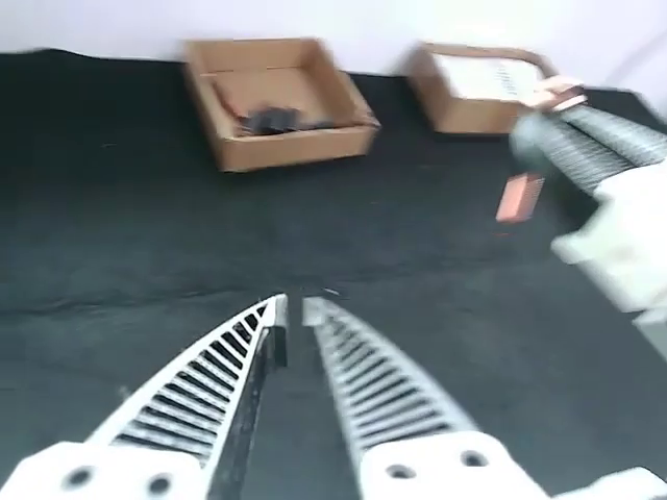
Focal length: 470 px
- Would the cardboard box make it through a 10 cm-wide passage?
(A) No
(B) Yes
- A
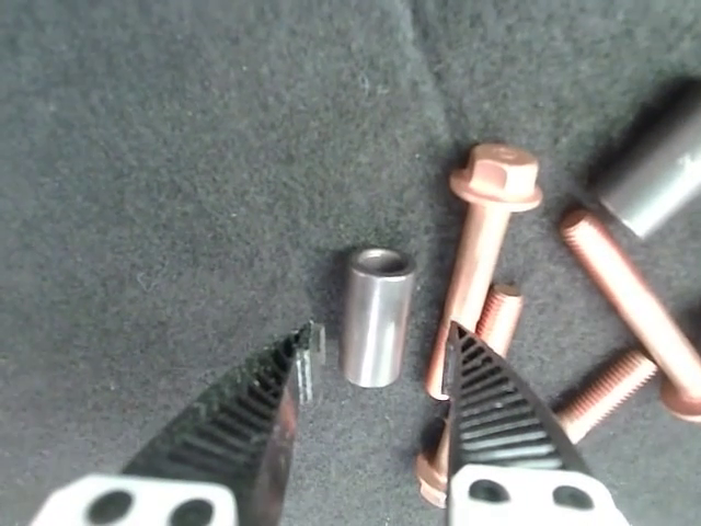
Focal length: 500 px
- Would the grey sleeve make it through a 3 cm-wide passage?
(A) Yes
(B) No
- A
